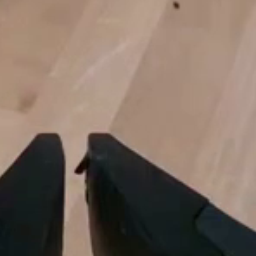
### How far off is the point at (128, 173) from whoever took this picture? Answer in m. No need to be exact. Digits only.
0.09

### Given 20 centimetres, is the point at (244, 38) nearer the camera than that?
Nope

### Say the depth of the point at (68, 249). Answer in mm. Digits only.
271

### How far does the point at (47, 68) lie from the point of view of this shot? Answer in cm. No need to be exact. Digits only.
32

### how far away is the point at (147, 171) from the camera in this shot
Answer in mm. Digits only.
89

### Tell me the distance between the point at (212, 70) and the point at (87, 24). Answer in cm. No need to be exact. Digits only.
8

